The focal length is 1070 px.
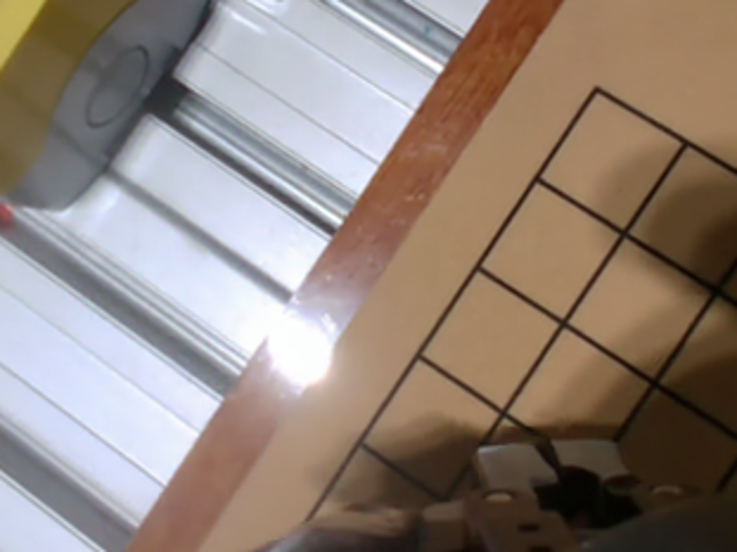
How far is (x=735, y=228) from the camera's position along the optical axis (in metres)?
0.23

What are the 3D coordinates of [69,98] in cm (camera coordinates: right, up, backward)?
(-6.2, 3.7, -22.2)

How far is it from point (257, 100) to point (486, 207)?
0.199 feet

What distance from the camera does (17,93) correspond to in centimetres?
20.3

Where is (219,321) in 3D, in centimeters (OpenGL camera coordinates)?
(-3.5, -1.1, -25.3)

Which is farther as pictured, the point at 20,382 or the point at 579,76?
the point at 20,382

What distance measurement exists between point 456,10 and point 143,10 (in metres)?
0.07

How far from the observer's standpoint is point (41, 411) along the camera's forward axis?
258mm

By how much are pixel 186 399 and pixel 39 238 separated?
5.4cm

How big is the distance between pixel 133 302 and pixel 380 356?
61 millimetres

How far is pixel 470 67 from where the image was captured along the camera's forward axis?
24.3 centimetres

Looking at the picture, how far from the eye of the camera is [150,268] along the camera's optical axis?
0.26 metres

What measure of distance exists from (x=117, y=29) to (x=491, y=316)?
101mm

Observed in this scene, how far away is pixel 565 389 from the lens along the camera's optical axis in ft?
0.78

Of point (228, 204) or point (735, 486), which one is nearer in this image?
point (735, 486)

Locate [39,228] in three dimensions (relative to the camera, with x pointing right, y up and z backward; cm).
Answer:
(-8.0, 1.2, -26.1)

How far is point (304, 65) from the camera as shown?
0.25 meters

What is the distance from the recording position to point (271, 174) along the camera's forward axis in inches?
9.96

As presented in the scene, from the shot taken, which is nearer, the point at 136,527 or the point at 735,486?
the point at 735,486

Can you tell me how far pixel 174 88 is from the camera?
258mm

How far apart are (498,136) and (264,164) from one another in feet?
0.18
